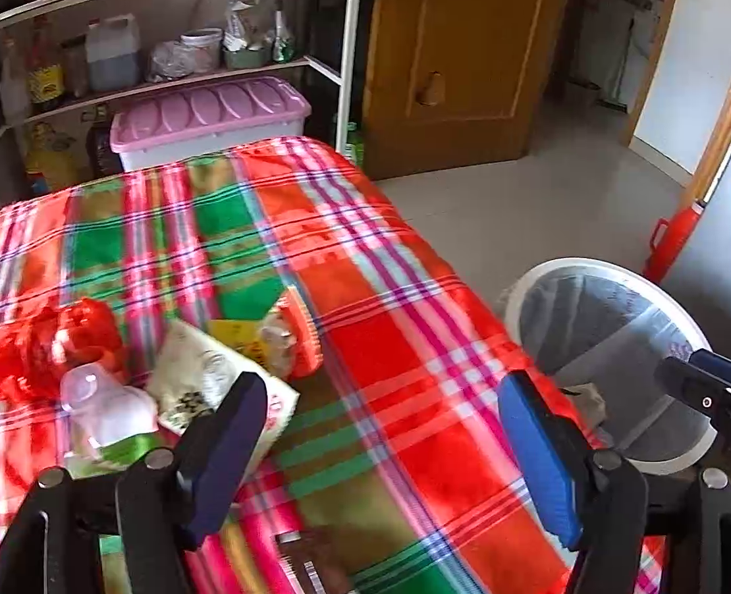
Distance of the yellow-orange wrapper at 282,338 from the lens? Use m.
0.205 m
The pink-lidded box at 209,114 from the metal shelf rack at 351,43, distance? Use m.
0.402 m
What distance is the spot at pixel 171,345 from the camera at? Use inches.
7.6 in
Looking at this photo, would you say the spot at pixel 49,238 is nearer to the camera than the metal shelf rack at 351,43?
yes
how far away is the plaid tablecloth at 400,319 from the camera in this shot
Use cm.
24.3 cm
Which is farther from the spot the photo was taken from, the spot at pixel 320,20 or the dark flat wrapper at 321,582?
the spot at pixel 320,20
